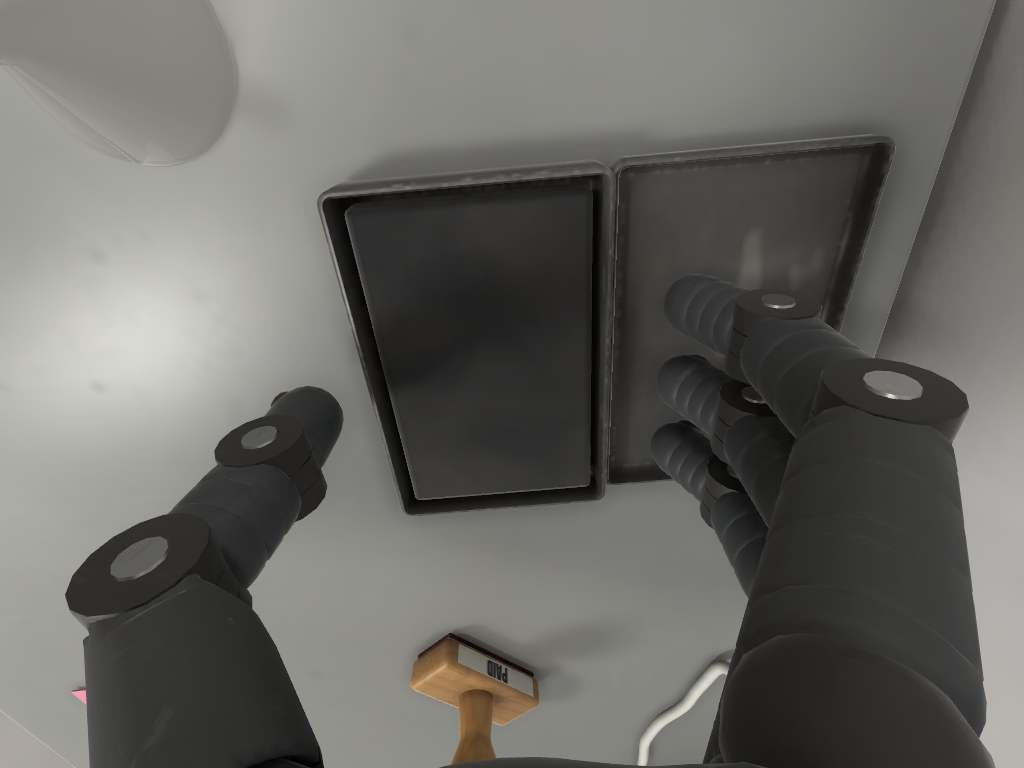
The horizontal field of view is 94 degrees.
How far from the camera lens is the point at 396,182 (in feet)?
0.381

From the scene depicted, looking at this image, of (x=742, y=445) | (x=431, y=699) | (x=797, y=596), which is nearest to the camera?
(x=797, y=596)

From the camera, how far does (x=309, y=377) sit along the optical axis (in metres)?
0.158

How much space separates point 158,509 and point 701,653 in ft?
0.864

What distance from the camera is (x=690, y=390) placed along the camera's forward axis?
0.122 m

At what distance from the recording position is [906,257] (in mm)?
144

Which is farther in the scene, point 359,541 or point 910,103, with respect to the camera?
point 359,541

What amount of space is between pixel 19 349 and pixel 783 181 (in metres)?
0.232

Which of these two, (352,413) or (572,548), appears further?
(572,548)

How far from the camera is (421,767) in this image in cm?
31.1

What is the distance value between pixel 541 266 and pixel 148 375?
13.2 cm

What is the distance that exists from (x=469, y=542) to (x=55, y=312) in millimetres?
159

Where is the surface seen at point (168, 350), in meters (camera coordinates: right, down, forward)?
(-0.109, -0.011, 0.151)

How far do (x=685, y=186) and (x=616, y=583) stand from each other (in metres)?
0.171

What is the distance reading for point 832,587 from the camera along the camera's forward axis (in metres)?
0.044

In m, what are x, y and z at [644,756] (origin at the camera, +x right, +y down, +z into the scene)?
(0.083, 0.233, 0.299)

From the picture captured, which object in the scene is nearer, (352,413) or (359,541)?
(352,413)

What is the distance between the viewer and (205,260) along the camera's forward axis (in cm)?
13.7

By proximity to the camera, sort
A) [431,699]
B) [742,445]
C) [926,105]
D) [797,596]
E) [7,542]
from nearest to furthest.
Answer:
[797,596] → [742,445] → [926,105] → [7,542] → [431,699]

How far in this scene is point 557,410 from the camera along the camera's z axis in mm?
151

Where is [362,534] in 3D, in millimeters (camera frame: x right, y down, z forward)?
(-62, 62, 197)

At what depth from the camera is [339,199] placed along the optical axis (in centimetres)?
12.5

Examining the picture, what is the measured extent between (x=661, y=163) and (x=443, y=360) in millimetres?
78
